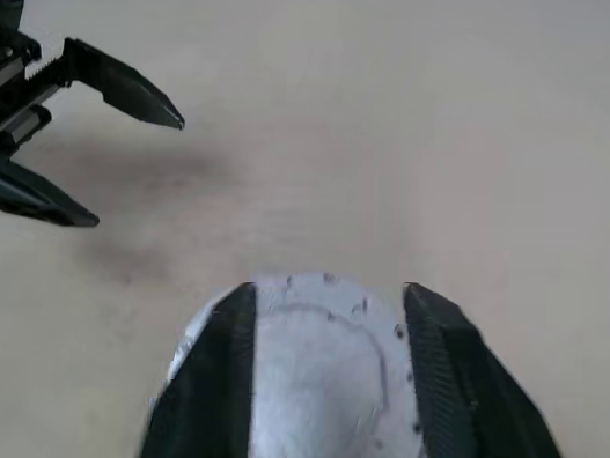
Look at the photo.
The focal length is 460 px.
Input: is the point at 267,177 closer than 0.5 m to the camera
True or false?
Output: true
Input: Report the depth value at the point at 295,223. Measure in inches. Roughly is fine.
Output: 10 in
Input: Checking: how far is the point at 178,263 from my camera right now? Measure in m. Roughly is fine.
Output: 0.25 m
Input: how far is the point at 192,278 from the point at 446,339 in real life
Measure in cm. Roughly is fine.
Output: 18 cm
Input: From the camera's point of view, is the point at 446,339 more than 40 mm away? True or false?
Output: true
